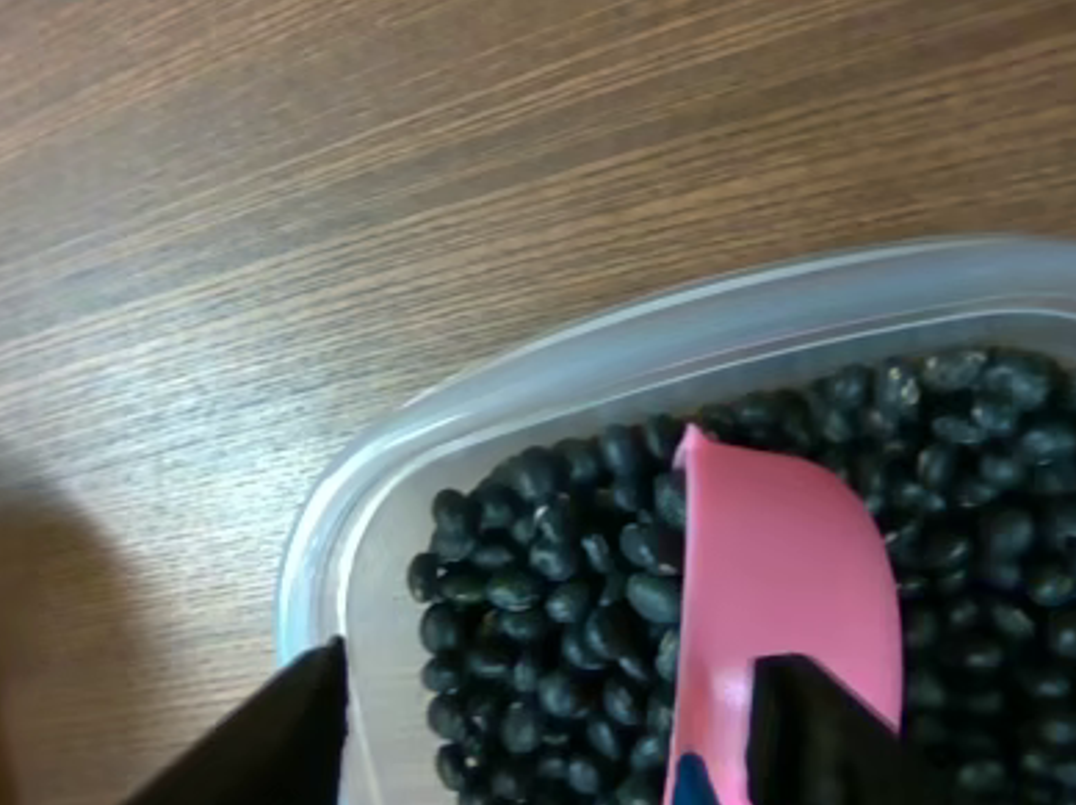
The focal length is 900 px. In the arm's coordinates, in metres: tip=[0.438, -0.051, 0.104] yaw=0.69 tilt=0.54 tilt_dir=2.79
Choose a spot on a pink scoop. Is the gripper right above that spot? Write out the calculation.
Pink scoop: at (786, 590)
Going straight down, the gripper lands at: (661, 587)
Gap right in the image ≈ 0.021 m
Gap up in the image ≈ 0.003 m
Image right, in the arm's axes = (cos(yaw), sin(yaw)) = (cos(0.69), sin(0.69)) = (0.771, 0.637)
Image up, in the arm's axes = (-sin(yaw), cos(yaw)) = (-0.637, 0.771)
Move = gap right × image right + gap up × image up = 0.021 × (0.771, 0.637) + 0.003 × (-0.637, 0.771) = (0.014, 0.016) m
Goal = tip + move = (0.438, -0.051) + (0.014, 0.016) = (0.452, -0.035) m
Distance to move = √(0.014² + 0.016²) = 0.021 m
Lined up (within 0.02 m)? 0.021 ≥ 0.02, so no
